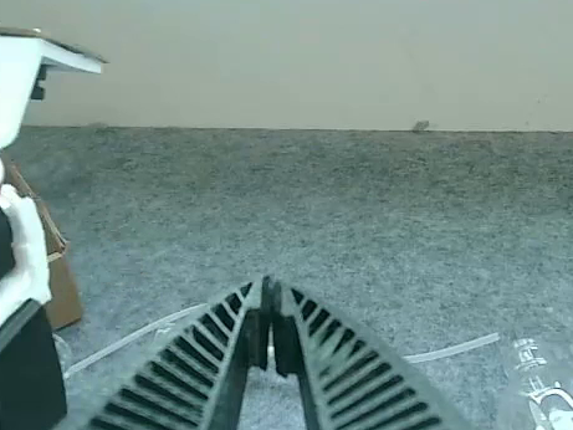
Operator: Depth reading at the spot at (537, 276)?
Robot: 28.6 centimeters
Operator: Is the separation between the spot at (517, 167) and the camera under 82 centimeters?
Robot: yes
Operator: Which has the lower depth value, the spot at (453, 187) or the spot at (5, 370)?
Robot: the spot at (5, 370)
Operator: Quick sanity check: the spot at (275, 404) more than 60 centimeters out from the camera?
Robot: no
